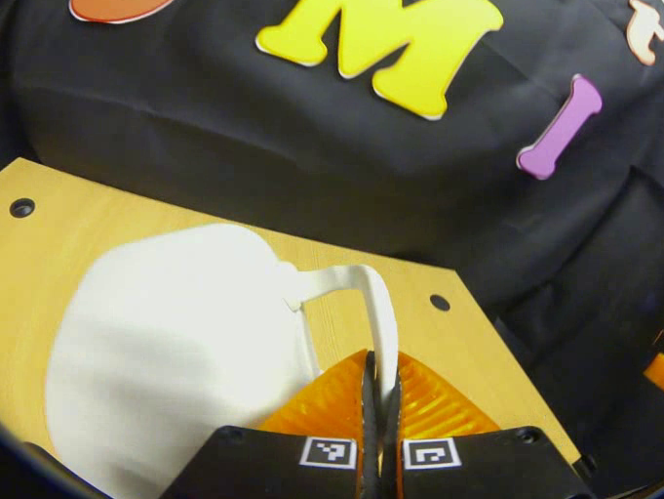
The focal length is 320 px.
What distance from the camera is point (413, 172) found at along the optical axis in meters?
0.529

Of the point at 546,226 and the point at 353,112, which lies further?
the point at 546,226

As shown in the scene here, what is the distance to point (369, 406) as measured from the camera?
9.6cm

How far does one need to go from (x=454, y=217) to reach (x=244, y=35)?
558 mm

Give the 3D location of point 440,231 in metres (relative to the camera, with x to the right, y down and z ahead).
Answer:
(0.232, -0.041, 0.635)

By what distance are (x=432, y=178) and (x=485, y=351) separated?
43.0 centimetres

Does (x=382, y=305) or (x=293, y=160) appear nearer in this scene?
(x=382, y=305)

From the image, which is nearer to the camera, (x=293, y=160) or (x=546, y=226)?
(x=293, y=160)

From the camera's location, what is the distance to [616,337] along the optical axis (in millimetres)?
602

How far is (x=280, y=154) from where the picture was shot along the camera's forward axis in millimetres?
470

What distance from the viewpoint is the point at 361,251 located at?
0.647m

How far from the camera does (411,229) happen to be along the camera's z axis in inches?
24.39

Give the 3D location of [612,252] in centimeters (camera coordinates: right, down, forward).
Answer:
(79.6, 3.3, 61.7)

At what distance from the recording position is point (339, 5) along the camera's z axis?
0.313 metres

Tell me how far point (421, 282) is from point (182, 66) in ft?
2.195

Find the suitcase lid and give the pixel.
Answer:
(175, 348)

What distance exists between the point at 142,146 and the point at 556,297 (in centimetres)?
112.1

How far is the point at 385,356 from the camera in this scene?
4.53 inches
